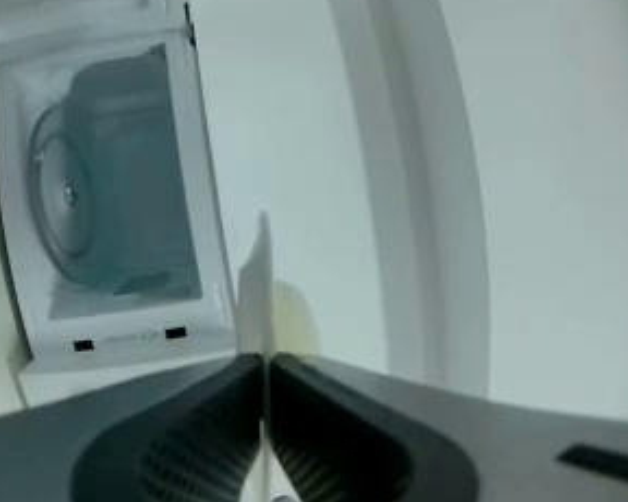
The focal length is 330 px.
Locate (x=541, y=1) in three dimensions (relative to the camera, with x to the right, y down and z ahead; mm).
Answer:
(569, -558, 575)

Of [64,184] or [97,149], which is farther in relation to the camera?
[97,149]

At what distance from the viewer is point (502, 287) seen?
2.001 ft

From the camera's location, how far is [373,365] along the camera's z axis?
0.742m

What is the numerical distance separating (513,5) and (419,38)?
24.0 cm

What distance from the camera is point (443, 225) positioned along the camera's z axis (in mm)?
700

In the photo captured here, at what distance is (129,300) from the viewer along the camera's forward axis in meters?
0.315

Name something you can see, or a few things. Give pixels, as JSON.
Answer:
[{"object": "plate", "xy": [254, 284]}]

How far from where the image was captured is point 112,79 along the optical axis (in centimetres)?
37.2

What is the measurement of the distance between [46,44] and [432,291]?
81.8 cm

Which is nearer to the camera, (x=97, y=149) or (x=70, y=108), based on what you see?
(x=70, y=108)

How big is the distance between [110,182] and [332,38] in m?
0.533

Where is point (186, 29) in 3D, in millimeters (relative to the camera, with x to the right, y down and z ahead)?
(-126, -223, 269)

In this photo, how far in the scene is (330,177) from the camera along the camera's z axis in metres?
0.650

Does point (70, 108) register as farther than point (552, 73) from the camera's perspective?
No

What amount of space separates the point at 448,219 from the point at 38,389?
72.5cm

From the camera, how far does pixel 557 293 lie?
2.167ft

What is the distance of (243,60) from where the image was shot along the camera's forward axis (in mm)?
562
